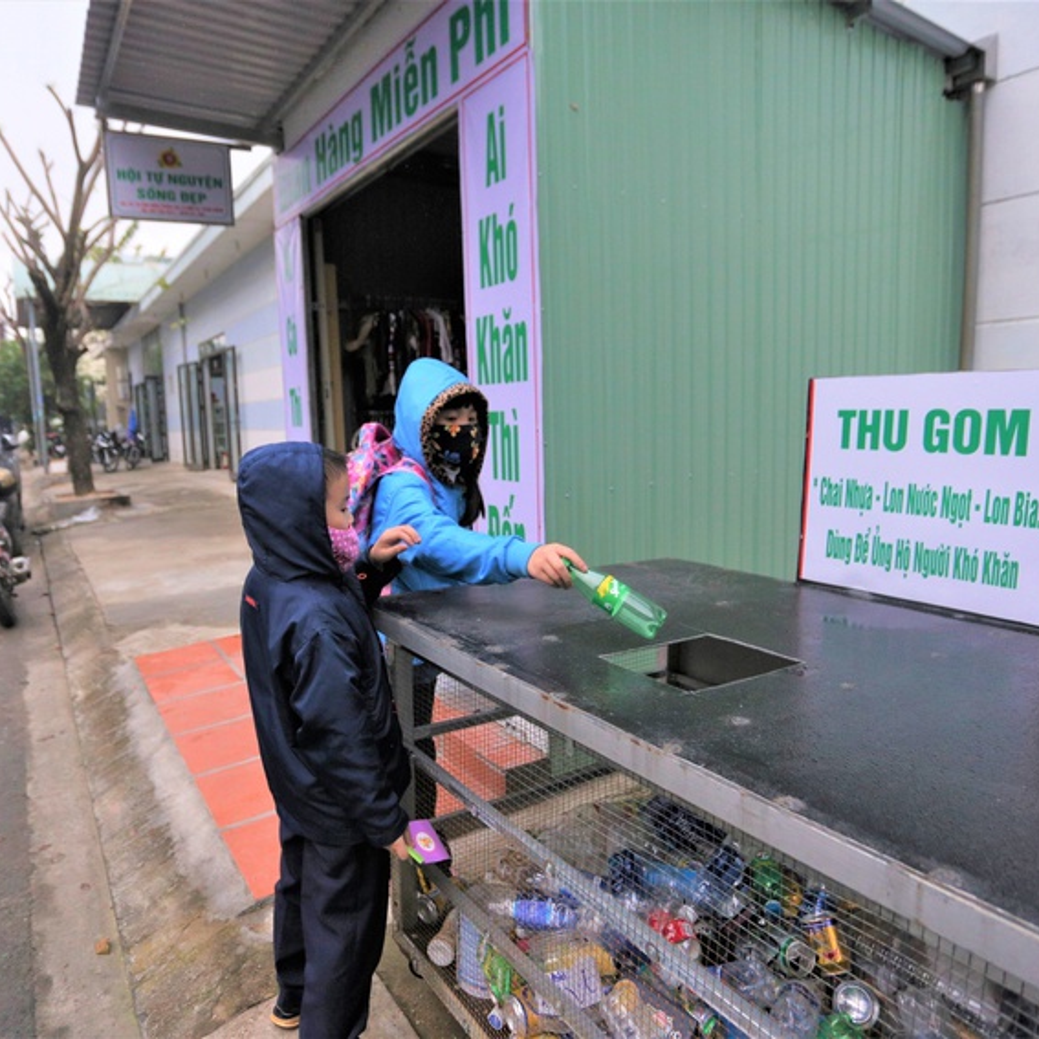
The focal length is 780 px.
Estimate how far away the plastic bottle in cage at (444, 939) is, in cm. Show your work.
Edges: (452, 909), (446, 967)
Real span ≈ 15.7 cm
Apparent span = √((452 - 446)² + (967 - 909)²) = 58 px
Distance = focal length × real span / apparent span = 780 × 15.7 / 58 = 211.1 cm
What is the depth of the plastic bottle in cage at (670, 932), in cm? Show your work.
Edges: (646, 914), (700, 951)
Real span ≈ 11.9 cm
Apparent span = √((700 - 646)² + (951 - 914)²) = 65 px
Distance = focal length × real span / apparent span = 780 × 11.9 / 65 = 142.8 cm
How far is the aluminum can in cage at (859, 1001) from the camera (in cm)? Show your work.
Edges: (860, 980), (860, 1028)
Real span ≈ 7.3 cm
Apparent span = 1028 - 980 = 48 px
Distance = focal length × real span / apparent span = 780 × 7.3 / 48 = 118.6 cm
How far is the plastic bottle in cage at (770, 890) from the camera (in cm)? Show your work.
Edges: (746, 868), (799, 907)
Real span ≈ 12.0 cm
Apparent span = √((799 - 746)² + (907 - 868)²) = 66 px
Distance = focal length × real span / apparent span = 780 × 12.0 / 66 = 141.8 cm
